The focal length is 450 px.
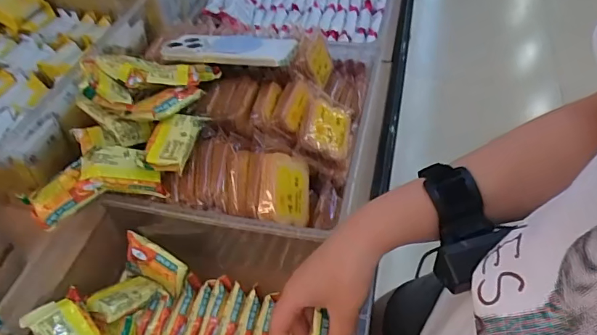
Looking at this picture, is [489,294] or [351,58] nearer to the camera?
[489,294]

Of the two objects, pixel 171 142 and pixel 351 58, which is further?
pixel 351 58

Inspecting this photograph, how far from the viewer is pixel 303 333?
40.7cm

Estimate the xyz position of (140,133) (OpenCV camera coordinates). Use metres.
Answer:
(-0.165, -0.035, 0.465)

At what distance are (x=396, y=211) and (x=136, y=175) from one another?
250 mm

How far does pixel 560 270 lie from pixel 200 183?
33.1 cm

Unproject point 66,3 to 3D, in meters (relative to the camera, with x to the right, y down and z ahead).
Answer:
(-0.326, -0.231, 0.625)

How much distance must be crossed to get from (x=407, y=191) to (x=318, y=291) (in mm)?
109

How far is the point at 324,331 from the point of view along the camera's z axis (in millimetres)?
387

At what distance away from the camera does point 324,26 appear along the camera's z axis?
2.326 feet

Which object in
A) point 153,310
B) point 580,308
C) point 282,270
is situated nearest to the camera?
point 580,308

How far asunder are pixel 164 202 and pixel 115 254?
0.340 feet

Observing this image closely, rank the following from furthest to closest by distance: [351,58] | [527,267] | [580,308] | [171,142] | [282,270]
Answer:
[351,58]
[282,270]
[171,142]
[527,267]
[580,308]

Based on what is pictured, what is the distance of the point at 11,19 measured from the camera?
58.6cm

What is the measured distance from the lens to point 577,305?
220mm

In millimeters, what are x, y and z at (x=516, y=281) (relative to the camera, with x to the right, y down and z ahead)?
(127, 66, 258)

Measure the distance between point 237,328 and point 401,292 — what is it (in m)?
0.240

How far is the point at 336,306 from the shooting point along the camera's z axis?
0.361 meters

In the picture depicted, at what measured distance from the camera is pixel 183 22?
2.108ft

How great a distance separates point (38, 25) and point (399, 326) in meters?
0.621

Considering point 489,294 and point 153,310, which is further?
point 153,310

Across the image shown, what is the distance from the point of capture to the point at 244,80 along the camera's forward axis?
0.533 m

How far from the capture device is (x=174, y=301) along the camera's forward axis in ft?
1.576
